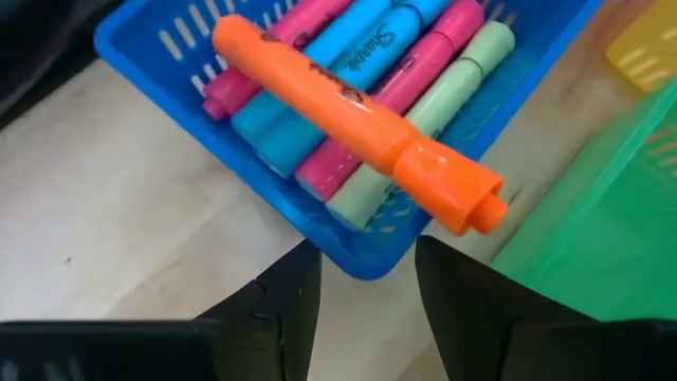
Along its own axes, the gripper should go toward the blue tray at (139,53) by 0.079 m left and 0.061 m up.
Measured from the fingertips in the gripper frame, the orange marker at (349,121) lies 0.008 m left, 0.041 m up and 0.004 m forward.
The approach depth from the fingertips to the blue tray at (139,53) is about 0.028 m.
